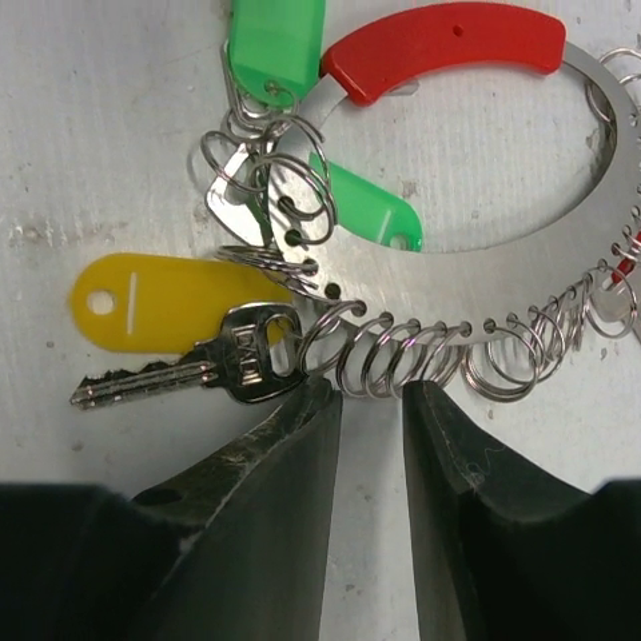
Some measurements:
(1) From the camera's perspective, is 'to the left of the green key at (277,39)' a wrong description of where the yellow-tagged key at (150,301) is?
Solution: no
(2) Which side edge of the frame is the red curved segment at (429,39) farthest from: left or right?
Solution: left
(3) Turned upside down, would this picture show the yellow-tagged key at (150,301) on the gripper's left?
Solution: no
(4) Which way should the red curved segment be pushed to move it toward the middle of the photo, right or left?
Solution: left
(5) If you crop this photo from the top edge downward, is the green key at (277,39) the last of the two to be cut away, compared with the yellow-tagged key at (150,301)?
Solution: no
